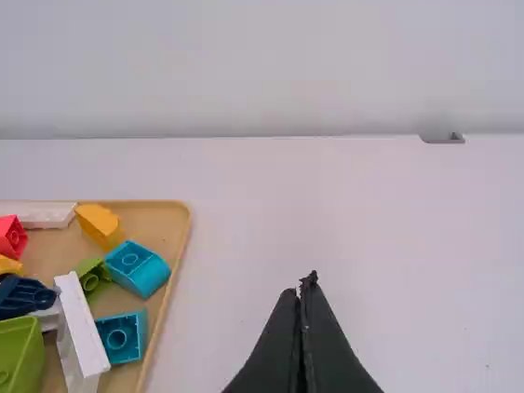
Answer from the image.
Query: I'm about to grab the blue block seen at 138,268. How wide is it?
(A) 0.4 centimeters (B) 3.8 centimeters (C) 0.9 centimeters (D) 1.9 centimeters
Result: (B) 3.8 centimeters
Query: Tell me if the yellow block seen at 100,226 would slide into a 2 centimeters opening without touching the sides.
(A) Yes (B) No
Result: (B) No
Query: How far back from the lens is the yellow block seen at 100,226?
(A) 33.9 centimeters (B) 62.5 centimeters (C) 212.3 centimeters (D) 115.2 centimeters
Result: (A) 33.9 centimeters
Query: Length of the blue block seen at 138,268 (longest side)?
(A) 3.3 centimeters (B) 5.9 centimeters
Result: (B) 5.9 centimeters
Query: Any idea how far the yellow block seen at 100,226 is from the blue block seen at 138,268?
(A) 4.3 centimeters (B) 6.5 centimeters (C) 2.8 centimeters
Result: (B) 6.5 centimeters
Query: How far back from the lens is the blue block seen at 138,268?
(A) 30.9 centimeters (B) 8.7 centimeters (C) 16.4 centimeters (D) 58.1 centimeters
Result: (A) 30.9 centimeters
